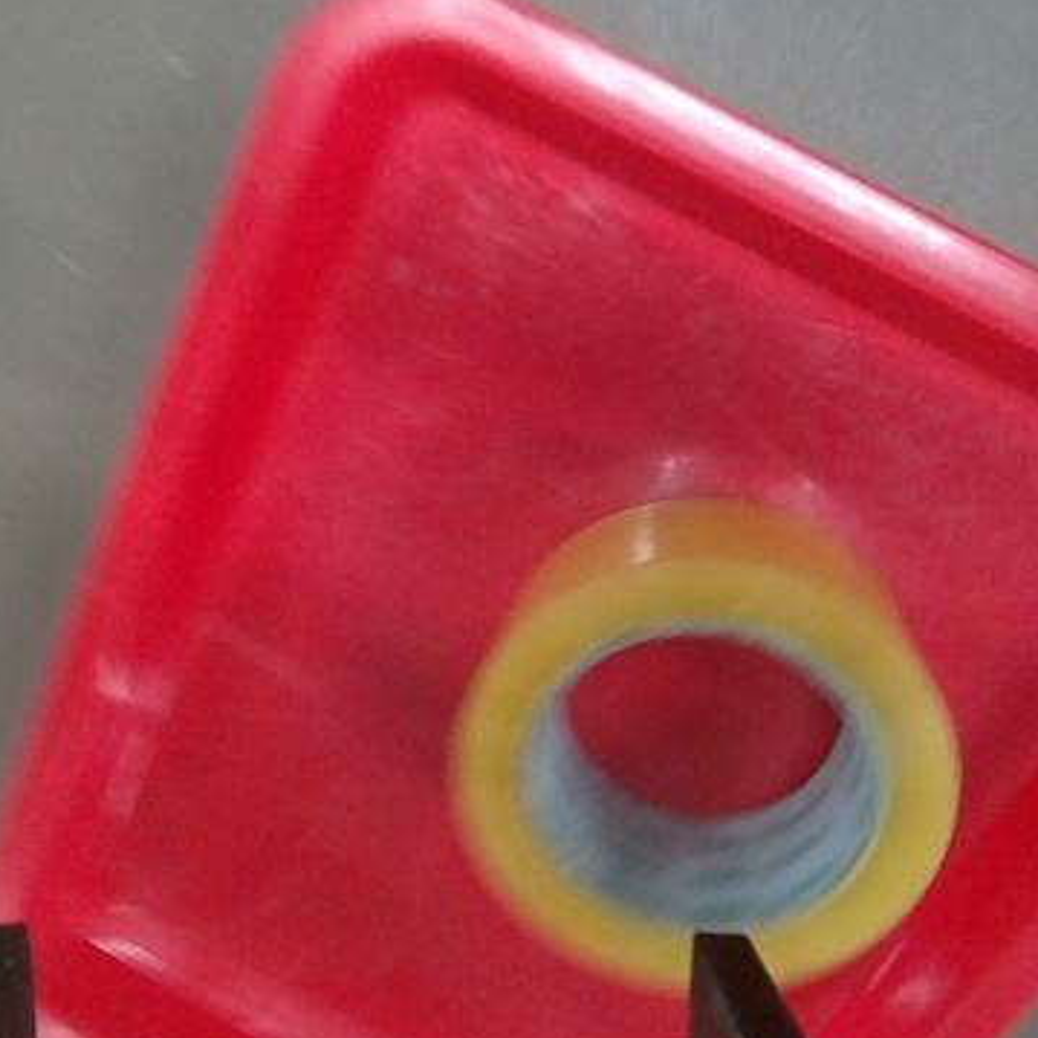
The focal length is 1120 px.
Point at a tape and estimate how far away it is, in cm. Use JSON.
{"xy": [524, 837], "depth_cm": 27.3}
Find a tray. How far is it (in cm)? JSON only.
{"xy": [354, 432], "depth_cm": 30.2}
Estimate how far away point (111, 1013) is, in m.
0.360
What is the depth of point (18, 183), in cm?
30.0
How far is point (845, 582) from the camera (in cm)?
25.3
